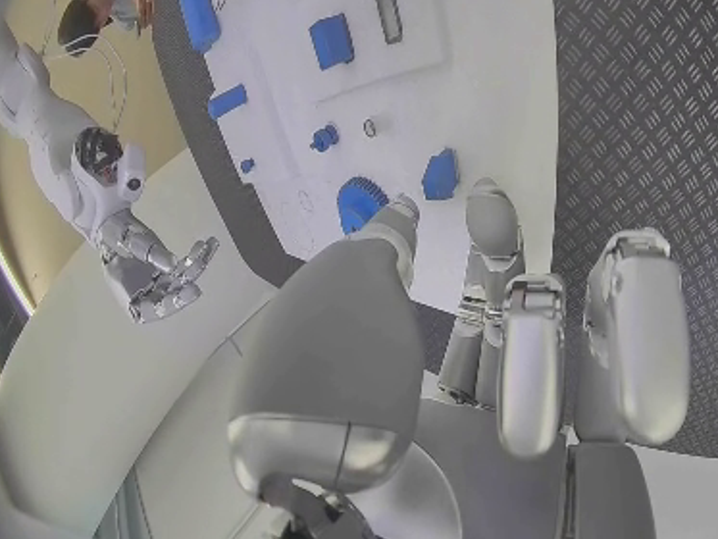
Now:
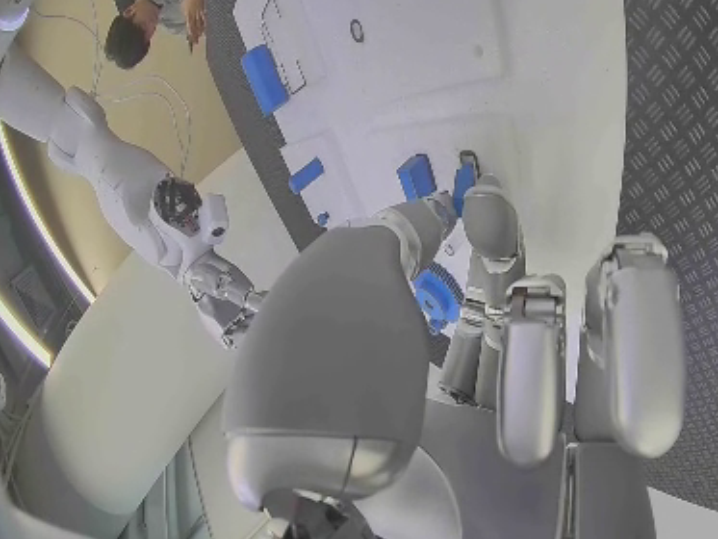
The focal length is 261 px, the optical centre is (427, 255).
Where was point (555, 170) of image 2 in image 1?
out of view
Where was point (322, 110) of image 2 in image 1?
[249, 28]
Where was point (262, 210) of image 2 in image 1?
[205, 214]
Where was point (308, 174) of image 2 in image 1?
[229, 100]
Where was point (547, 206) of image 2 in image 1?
[475, 28]
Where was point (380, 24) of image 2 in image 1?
out of view
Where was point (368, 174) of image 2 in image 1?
[289, 83]
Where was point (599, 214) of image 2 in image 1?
[535, 17]
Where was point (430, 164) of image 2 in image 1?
[346, 26]
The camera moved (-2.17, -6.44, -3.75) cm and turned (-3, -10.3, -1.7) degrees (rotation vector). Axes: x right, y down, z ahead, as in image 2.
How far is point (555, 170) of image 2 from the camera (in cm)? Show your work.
Same point in image 1: out of view, so can't triangulate
Estimated depth ≈ 11.3 cm
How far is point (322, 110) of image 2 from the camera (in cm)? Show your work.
Same point in image 1: (249, 28)
Lens distortion: too large to triangulate
Estimated depth ≈ 21.9 cm
